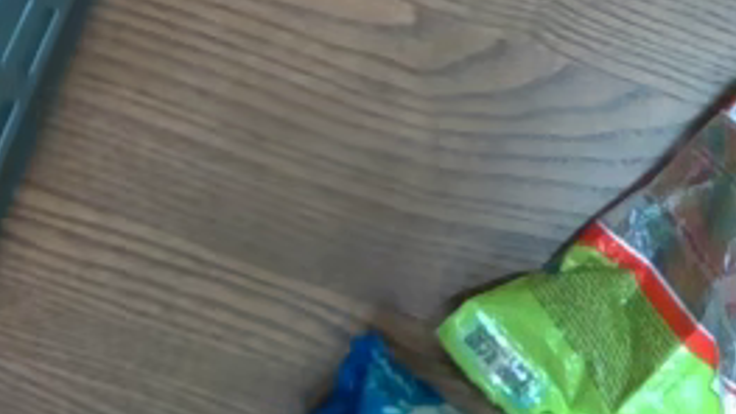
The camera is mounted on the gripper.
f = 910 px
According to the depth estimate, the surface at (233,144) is 39.5 centimetres from the camera.
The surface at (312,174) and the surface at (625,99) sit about 13.3 centimetres from each other.
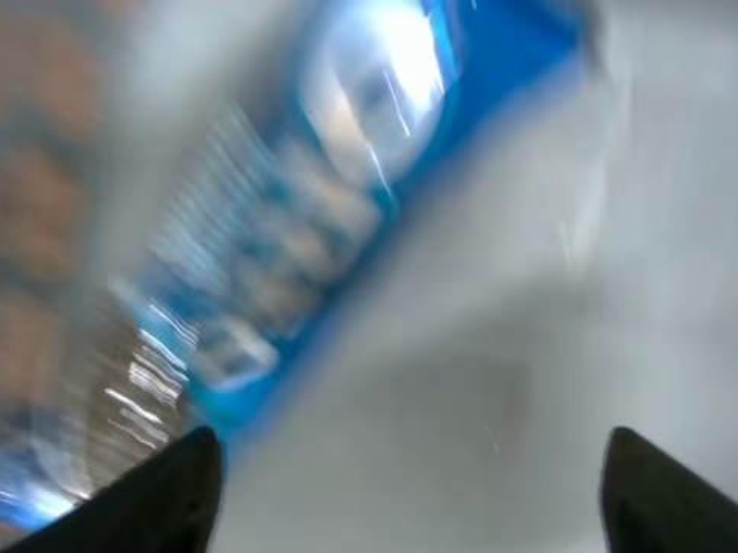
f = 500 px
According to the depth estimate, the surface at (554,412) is 13.6 centimetres from the camera.
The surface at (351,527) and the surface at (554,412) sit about 7.2 centimetres from each other.
